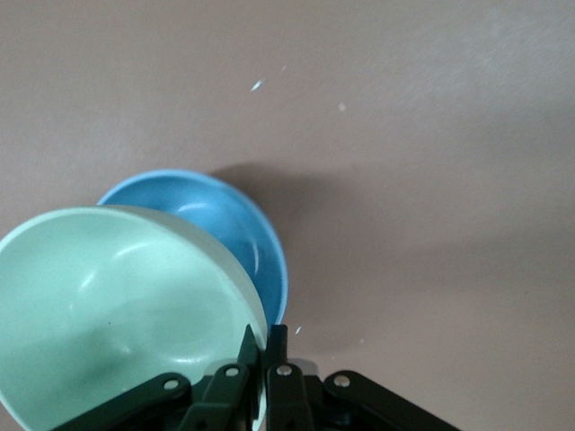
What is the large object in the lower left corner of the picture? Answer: A pale green bowl
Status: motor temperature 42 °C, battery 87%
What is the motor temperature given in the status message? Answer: 42 °C
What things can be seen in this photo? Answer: A pale green bowl, a blue bowl partly behind it, and a black gripper, over a plain beige-grey surface with a few small white specks.
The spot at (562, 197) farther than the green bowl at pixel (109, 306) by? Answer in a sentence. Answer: It's 0.035 meters farther away.
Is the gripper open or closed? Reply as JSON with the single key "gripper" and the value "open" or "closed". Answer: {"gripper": "closed"}
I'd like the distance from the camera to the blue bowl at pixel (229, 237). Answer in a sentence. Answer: The depth is 0.249 meters.
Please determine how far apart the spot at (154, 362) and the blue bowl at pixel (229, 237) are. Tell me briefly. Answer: approx 0.092 meters
